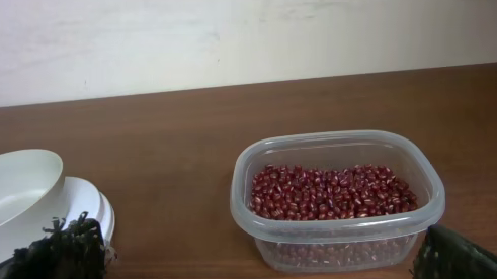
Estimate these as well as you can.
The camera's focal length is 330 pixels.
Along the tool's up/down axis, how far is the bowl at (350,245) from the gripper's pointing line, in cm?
11.0 cm down.
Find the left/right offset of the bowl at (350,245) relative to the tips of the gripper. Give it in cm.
6.1 cm to the right.
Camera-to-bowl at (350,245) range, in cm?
23.6 cm.
